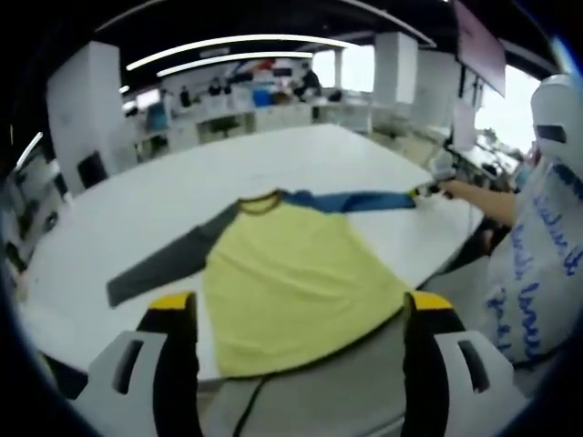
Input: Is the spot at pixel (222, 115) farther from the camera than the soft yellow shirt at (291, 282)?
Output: yes
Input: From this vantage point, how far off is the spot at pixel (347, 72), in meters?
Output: about 4.29 m
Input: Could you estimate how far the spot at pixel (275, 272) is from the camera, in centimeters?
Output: about 37 cm
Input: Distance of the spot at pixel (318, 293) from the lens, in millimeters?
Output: about 330 mm
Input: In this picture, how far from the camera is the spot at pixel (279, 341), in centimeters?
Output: about 26 cm
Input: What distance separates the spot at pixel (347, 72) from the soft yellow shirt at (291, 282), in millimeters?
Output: about 5847 mm
